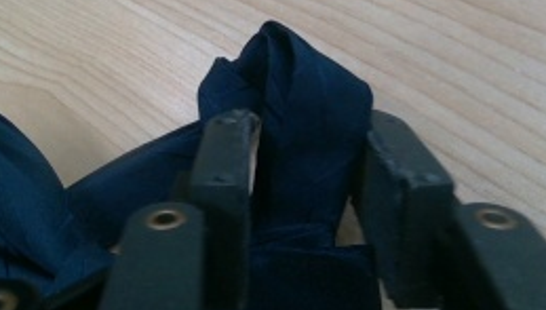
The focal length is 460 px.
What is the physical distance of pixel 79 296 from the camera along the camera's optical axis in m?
0.06

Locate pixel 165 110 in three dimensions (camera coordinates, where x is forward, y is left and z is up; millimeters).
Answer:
(138, 32, 13)

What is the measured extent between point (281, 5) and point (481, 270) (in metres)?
0.12

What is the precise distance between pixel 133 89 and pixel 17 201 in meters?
0.06

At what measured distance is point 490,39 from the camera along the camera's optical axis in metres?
0.13

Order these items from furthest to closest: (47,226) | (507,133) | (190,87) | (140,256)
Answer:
(190,87) > (507,133) > (47,226) > (140,256)

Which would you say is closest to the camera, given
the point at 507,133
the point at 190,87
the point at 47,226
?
the point at 47,226

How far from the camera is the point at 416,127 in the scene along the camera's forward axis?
0.406ft

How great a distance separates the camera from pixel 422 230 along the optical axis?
7.4 centimetres

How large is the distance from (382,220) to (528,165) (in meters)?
0.06

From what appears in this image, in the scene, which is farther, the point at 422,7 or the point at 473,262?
the point at 422,7

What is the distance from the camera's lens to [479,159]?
117mm

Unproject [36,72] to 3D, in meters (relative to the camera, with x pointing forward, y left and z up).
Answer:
(0.152, 0.080, 0.028)

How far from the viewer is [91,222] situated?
0.320 ft

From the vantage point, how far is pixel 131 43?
15.3cm

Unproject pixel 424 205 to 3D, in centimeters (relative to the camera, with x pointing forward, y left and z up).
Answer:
(7.2, -2.4, -0.8)

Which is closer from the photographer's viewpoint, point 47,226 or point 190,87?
point 47,226

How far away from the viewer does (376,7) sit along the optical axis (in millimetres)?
146

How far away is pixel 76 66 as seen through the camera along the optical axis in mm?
151

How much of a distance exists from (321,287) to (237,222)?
2.1 cm

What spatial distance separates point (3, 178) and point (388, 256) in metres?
0.07
